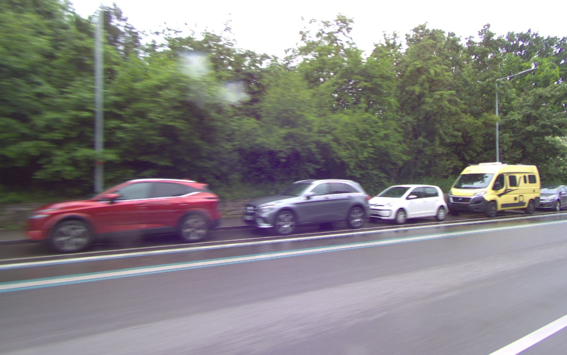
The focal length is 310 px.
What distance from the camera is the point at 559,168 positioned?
25510mm

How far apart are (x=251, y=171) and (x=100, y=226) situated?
8995 mm

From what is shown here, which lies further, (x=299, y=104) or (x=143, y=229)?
(x=299, y=104)

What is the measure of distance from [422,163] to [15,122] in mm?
21913

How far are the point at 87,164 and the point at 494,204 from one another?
17.7 metres

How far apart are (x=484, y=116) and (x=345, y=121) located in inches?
467

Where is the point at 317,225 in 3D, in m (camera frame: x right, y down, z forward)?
(1.16, 1.57, 10.67)

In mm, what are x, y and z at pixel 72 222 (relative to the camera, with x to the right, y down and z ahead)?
(-4665, 950, 7003)

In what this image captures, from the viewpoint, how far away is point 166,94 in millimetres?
10347

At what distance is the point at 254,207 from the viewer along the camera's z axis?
958 centimetres

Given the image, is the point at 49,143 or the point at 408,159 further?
the point at 408,159

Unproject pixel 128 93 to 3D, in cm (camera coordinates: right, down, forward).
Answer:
(-552, -287, 1122)

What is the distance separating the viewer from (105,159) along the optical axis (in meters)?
10.9

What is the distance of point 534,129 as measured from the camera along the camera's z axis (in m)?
23.2

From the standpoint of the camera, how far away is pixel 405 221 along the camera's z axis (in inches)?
469

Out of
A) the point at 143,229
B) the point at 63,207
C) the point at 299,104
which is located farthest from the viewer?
the point at 299,104

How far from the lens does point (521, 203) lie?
15779 millimetres

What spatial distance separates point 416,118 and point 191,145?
14.2 metres

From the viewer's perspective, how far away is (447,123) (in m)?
21.4

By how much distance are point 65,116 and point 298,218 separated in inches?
309

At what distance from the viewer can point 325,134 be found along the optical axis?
13.8 m

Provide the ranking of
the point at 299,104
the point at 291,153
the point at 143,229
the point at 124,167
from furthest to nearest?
the point at 291,153 > the point at 299,104 > the point at 124,167 > the point at 143,229

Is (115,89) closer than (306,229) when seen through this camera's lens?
No
